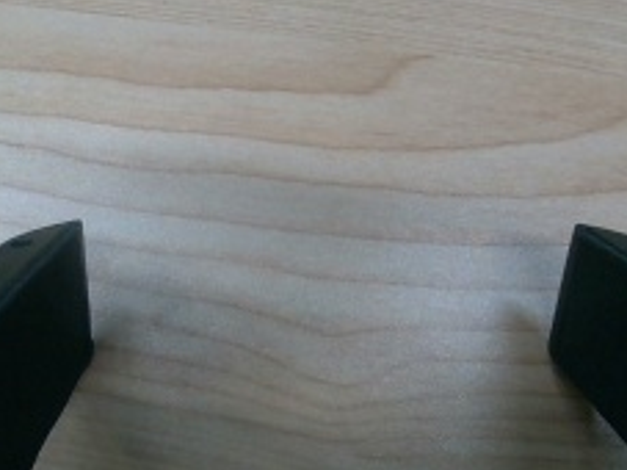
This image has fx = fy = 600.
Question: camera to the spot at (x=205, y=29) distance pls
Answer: Somewhere near 13.6 centimeters.

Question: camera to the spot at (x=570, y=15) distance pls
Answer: Somewhere near 14.3 centimeters.

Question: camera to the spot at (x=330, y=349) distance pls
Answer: Somewhere near 10.5 centimeters.

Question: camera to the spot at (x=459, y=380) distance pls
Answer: Somewhere near 10.5 centimeters.

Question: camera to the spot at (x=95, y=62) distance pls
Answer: Somewhere near 13.0 centimeters.

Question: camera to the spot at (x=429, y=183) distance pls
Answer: Somewhere near 12.1 centimeters.

